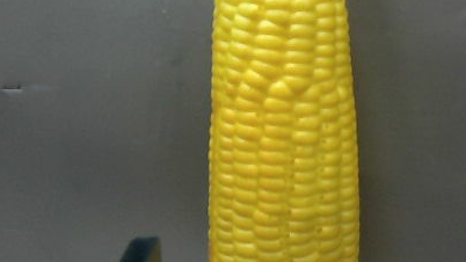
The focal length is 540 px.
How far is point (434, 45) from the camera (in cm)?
17.7
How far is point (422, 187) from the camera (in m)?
0.187
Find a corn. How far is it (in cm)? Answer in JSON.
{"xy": [282, 143], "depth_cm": 15.0}
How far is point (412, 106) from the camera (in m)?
0.183
